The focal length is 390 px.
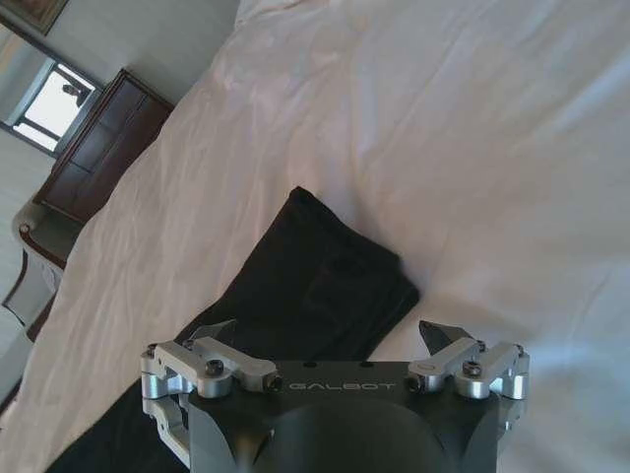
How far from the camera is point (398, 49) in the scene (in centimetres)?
38.3

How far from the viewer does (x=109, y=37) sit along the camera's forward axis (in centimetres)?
295.3

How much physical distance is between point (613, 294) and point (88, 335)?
78.1 cm

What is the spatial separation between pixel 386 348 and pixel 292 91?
0.440 meters

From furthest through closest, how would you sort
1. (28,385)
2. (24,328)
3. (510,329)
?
(24,328) > (28,385) > (510,329)

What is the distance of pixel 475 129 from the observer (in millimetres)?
269

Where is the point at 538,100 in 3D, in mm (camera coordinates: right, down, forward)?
(142, -87, 239)

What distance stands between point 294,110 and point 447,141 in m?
0.293

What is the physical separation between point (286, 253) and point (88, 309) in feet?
2.134

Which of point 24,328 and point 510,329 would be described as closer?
point 510,329

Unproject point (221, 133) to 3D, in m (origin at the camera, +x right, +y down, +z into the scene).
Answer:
(-0.168, -0.201, 0.731)

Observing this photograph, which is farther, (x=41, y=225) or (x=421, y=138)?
(x=41, y=225)

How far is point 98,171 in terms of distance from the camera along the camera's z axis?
285.4 cm

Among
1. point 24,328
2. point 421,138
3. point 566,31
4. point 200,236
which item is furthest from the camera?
point 24,328

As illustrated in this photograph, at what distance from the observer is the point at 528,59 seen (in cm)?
26.1

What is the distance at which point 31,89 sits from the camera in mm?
2888

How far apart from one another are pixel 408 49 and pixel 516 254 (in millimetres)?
255

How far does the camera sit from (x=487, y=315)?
204 mm

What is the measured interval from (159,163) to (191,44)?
2566mm

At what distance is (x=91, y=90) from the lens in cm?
302.7

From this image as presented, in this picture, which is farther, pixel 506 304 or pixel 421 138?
pixel 421 138

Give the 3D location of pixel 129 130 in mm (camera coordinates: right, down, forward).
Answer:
(-1329, -799, 2811)

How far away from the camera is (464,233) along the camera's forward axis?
0.783ft
